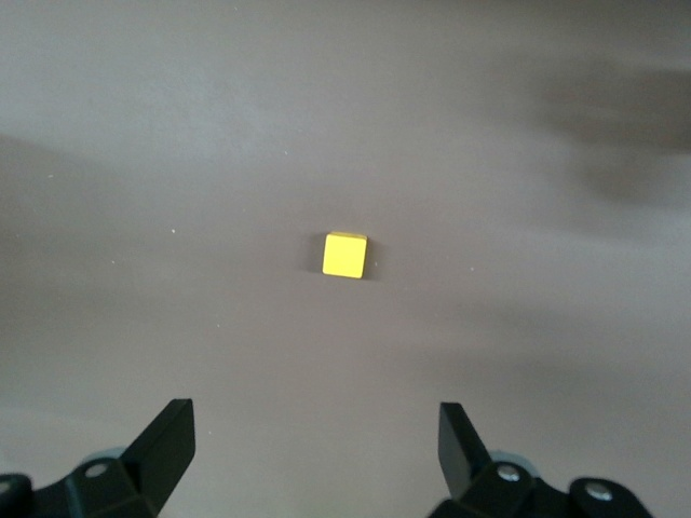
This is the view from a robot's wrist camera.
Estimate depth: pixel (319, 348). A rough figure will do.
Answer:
23 inches
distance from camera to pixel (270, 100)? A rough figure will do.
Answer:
21 inches
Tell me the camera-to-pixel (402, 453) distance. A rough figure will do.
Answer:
24 inches
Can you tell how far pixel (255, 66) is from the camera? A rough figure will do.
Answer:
21 inches
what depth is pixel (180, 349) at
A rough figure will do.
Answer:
24 inches
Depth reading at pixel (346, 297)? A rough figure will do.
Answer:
23 inches
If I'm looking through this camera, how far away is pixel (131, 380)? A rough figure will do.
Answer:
24 inches
